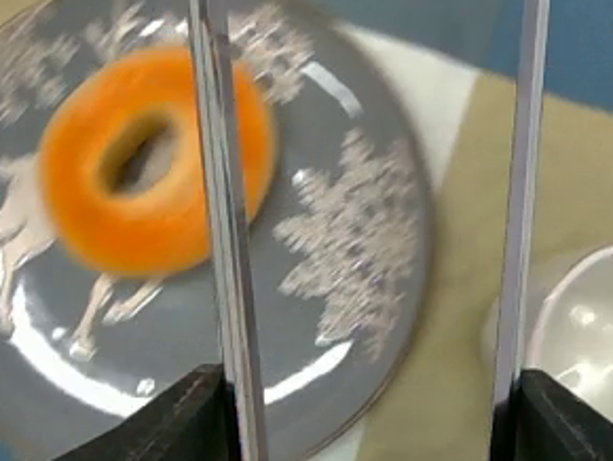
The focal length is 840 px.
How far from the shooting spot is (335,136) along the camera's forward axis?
1.153ft

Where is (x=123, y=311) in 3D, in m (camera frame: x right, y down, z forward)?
(-0.075, 0.034, 0.349)

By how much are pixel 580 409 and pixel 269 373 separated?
241mm

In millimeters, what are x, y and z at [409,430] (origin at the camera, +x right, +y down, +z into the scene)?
(44, 85, 350)

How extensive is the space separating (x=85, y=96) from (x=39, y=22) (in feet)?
0.163

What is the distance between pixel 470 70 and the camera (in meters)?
0.362

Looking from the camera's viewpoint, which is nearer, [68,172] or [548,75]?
[68,172]

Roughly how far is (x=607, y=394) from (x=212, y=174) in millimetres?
183

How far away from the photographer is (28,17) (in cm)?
35.2

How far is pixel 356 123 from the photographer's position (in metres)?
0.351

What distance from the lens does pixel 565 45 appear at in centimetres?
36.3

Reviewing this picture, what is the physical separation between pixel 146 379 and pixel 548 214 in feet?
0.605

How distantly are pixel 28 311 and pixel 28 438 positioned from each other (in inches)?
2.01

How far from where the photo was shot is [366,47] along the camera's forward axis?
36.3 centimetres

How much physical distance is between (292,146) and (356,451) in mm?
131

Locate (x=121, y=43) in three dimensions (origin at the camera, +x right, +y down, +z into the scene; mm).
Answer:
(-76, -77, 353)

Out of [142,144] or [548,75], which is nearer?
[142,144]

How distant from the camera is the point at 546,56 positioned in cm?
36.3

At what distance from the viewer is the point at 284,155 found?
353 mm

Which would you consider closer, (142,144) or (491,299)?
(142,144)

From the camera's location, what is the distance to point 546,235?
14.08 inches
